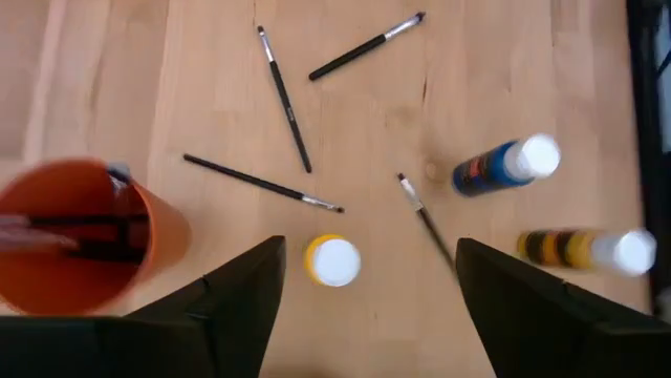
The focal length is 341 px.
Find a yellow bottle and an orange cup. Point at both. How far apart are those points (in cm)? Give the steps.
Yellow bottle: pixel (335, 261), depth ≈ 19.2 cm
Orange cup: pixel (78, 236), depth ≈ 20.0 cm
Gap across the image ≈ 15.3 cm
Depth gap = 20.0 − 19.2 = 0.8 cm
Straight-line distance = √(gap across the image² + depth gap²) = √(15.3² + 0.8²) = 15.3 cm
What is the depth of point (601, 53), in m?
0.360
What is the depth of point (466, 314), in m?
0.299
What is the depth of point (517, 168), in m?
0.228
